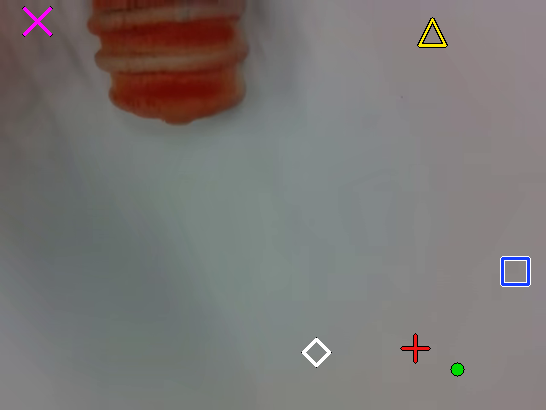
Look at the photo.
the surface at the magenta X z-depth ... 23.4 cm
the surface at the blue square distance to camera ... 24.1 cm
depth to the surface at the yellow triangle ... 21.2 cm
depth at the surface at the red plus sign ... 26.2 cm
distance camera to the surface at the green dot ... 26.3 cm
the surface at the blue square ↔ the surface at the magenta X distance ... 24.4 cm
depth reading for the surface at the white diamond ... 27.2 cm
